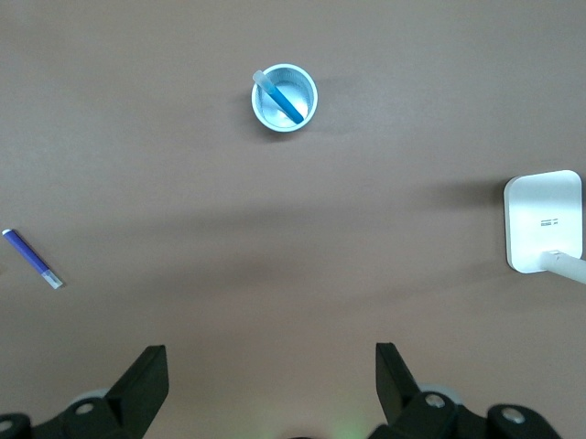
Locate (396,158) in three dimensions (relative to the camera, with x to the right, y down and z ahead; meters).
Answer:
(0.167, -0.104, 0.587)

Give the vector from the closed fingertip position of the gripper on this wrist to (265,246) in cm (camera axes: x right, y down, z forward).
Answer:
(-4.0, -1.5, 45.5)

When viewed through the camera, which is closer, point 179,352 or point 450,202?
point 450,202

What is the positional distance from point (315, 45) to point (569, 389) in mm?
770

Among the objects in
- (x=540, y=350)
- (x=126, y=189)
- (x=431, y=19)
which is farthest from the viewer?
(x=540, y=350)

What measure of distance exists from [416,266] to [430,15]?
0.408 meters

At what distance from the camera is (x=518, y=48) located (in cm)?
55.2

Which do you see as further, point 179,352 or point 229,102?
point 179,352

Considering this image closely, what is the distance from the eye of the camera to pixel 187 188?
0.603 metres

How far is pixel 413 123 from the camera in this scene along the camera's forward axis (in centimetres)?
57.6

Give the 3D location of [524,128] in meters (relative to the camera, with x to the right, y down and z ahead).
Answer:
(0.375, -0.152, 0.574)

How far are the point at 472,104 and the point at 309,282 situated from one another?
1.313ft

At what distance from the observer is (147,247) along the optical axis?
62.3 cm

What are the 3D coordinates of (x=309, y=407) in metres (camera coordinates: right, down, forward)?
(0.028, 0.358, 0.676)

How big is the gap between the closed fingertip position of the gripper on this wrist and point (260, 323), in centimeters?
50.1

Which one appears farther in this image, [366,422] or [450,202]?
[366,422]

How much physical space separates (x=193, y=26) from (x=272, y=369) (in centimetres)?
60.8

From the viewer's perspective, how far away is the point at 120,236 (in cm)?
62.1

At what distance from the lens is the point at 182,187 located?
603 millimetres

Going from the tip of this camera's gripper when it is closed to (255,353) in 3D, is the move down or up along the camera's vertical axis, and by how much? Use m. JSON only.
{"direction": "down", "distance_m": 0.187}

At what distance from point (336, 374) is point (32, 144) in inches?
26.46

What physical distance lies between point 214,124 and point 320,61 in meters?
0.199

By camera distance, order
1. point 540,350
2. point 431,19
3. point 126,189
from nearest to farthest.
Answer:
point 431,19 → point 126,189 → point 540,350

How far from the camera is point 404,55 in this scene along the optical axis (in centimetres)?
55.7

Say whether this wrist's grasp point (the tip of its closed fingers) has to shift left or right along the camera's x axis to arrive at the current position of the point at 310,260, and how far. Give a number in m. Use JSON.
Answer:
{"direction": "right", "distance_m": 0.038}

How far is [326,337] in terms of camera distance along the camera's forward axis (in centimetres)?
64.9

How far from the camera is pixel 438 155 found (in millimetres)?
585
